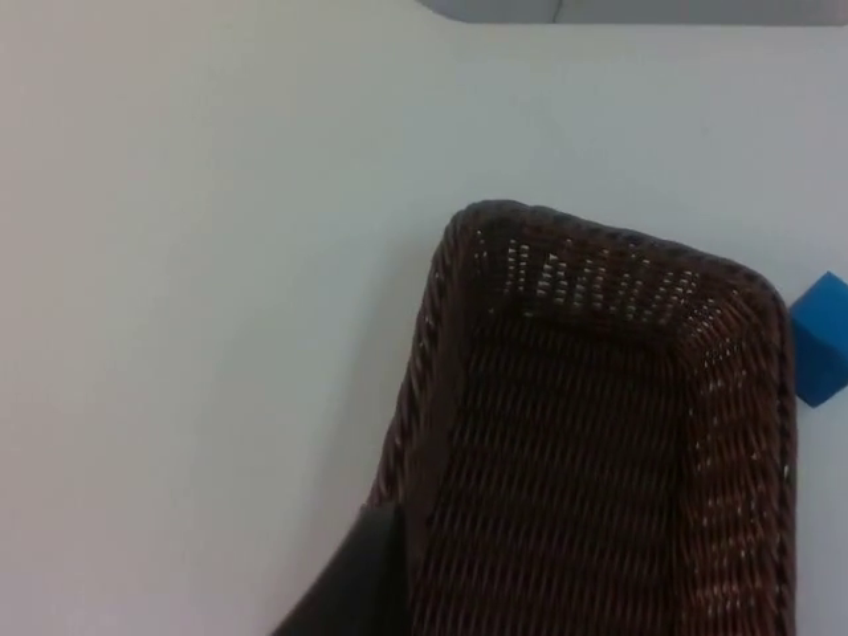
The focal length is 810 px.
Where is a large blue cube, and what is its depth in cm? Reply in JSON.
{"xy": [820, 337], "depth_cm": 46.1}
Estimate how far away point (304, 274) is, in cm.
48.1
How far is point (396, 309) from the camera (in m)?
0.480
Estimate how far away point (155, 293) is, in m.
0.458
